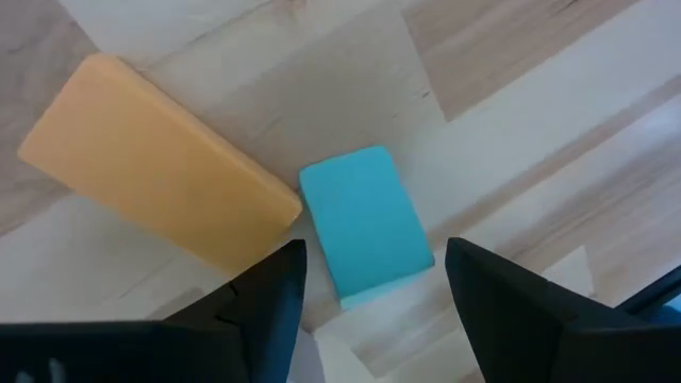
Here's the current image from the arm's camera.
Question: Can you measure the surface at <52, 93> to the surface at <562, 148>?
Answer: 6.3 inches.

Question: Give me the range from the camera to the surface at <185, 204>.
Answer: 3.5 inches.

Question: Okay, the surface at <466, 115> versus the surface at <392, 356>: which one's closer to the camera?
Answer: The surface at <466, 115>.

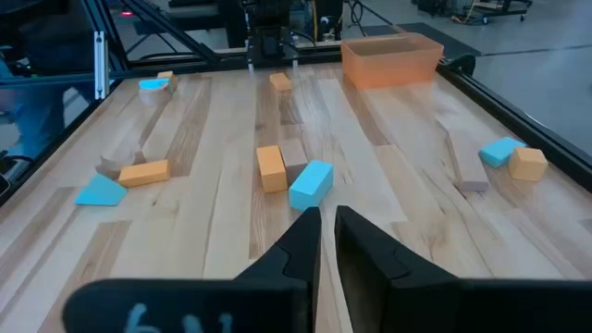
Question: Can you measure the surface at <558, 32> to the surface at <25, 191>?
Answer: 210.1 inches.

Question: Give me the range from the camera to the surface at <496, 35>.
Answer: 151.8 inches.

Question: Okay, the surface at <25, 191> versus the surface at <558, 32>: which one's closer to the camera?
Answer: The surface at <25, 191>.

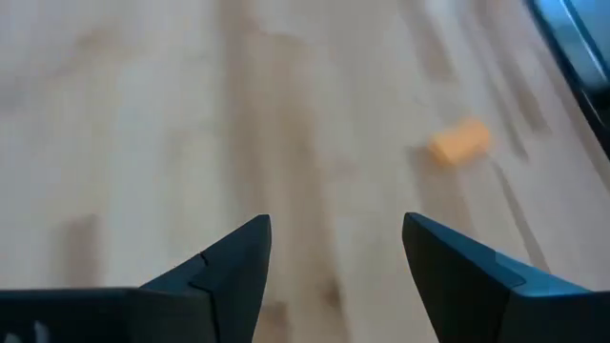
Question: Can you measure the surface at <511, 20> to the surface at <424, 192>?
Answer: 11.5 inches.

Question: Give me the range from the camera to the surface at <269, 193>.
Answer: 10.5 inches.

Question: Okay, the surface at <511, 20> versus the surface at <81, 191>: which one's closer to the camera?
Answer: The surface at <81, 191>.

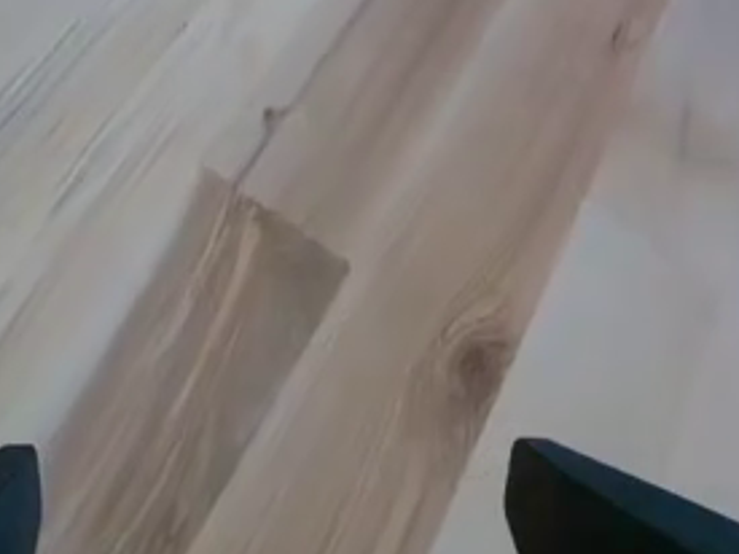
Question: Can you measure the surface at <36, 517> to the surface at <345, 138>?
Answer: 5.5 inches.

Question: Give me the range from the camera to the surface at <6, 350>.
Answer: 6.3 inches.

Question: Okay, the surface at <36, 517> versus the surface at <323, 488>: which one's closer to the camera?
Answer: The surface at <36, 517>.

